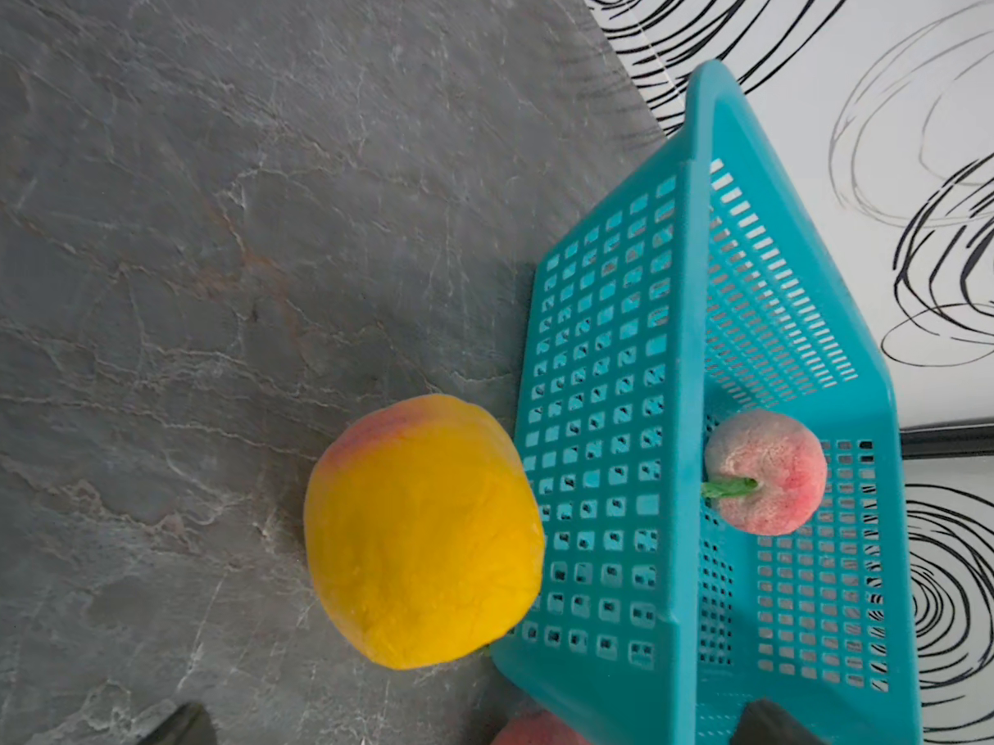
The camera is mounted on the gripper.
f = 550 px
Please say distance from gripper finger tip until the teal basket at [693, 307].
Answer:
approximately 13.5 centimetres
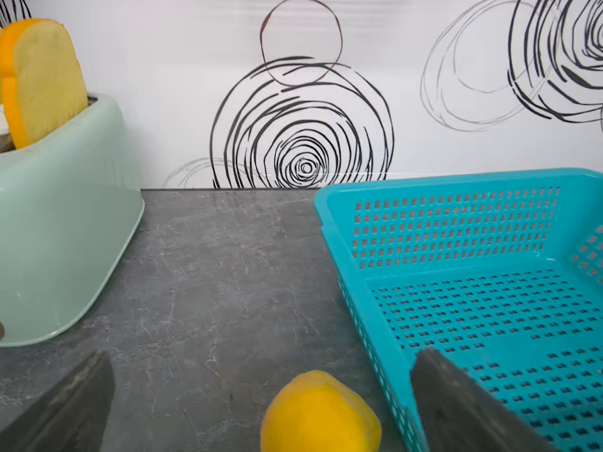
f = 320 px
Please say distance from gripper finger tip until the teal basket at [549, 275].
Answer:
approximately 44.3 centimetres
